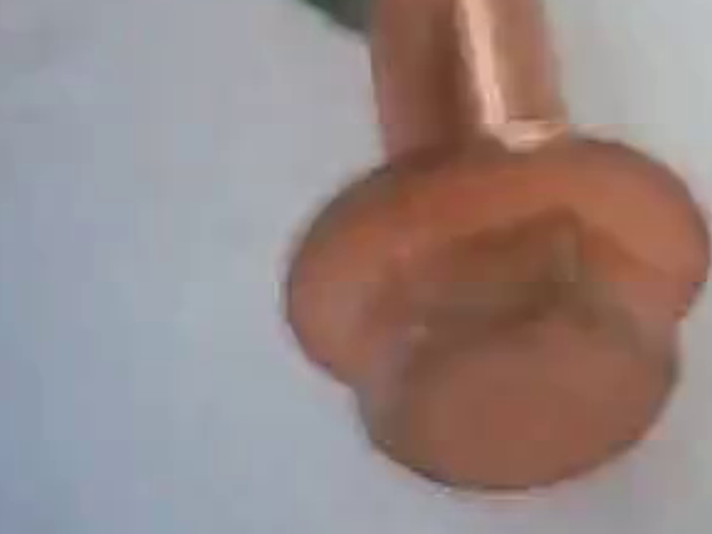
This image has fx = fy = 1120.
Input: I need the actual distance from point (278, 161) to point (43, 97), not the on-screen one.
Output: 3 centimetres
Input: I need the actual distance from point (693, 50) to point (334, 443), not the on-screen one.
A: 8 centimetres
B: 16 centimetres
Output: A: 8 centimetres
Input: I need the actual distance from point (241, 416) to point (117, 114), not the on-screen one.
A: 14 centimetres
B: 5 centimetres
C: 3 centimetres
D: 9 centimetres
Output: B: 5 centimetres
Input: How far away does point (43, 97) sit from the point where this was shot?
A: 14 centimetres
B: 8 centimetres
Output: A: 14 centimetres
Input: Say the depth of point (16, 401).
A: 33 centimetres
B: 17 centimetres
C: 9 centimetres
D: 4 centimetres
Output: B: 17 centimetres
Input: From where the camera sits, does point (334, 443) lie nearer than point (693, 50)?
A: Yes
B: No
Output: B: No
Input: Find the distance between point (117, 114) and the camera.
A: 8 centimetres
B: 14 centimetres
Output: B: 14 centimetres
Input: I want to know how far point (278, 161) is from the camera.
A: 7 centimetres
B: 14 centimetres
Output: B: 14 centimetres
